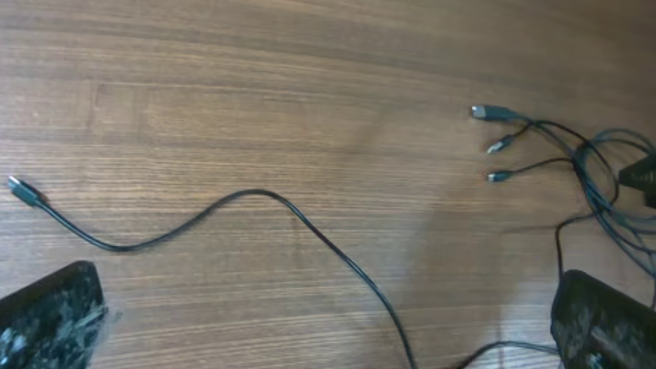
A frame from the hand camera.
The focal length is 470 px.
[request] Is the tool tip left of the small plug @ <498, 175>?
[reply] yep
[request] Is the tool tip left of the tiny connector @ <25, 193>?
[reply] nope
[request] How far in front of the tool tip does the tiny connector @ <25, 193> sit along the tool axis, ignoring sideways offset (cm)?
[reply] 19.0
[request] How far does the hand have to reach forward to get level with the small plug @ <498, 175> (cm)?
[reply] 33.5
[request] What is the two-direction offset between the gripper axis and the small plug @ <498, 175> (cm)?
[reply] right 16.7, then down 18.5
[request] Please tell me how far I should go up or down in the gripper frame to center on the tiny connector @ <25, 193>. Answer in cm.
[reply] down 10.8
